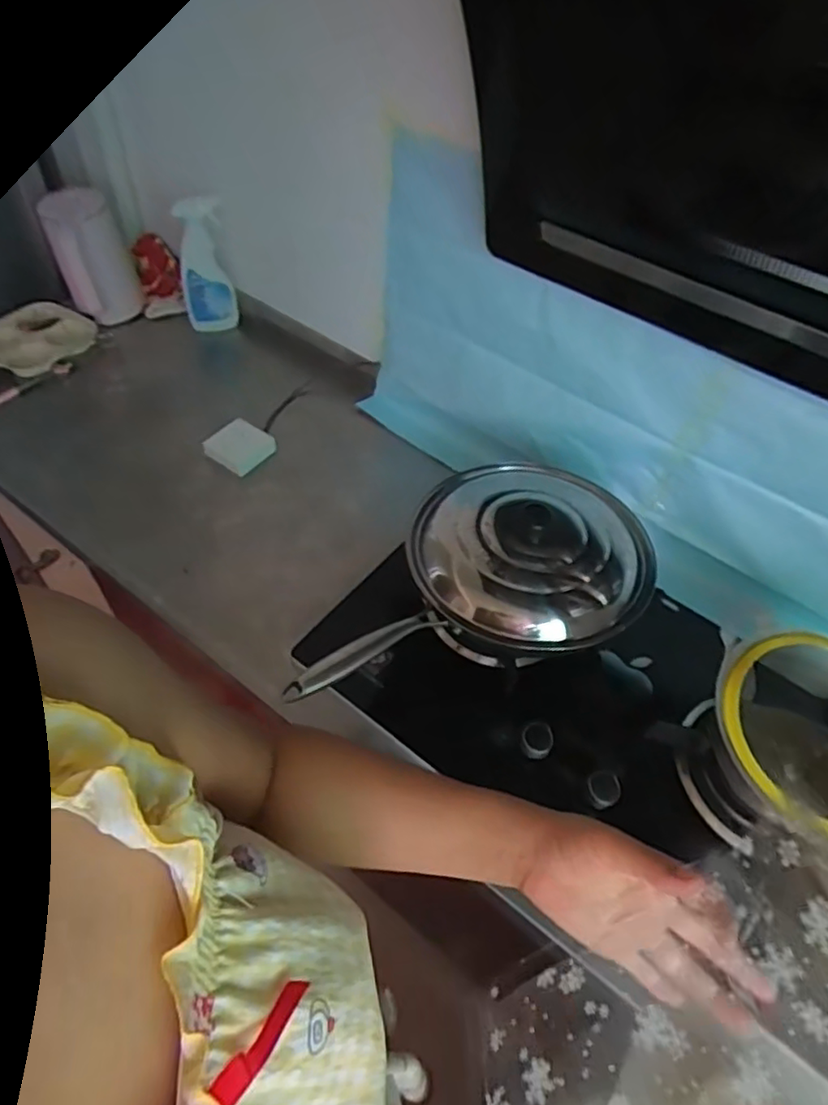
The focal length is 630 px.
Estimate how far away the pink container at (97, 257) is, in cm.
115.8
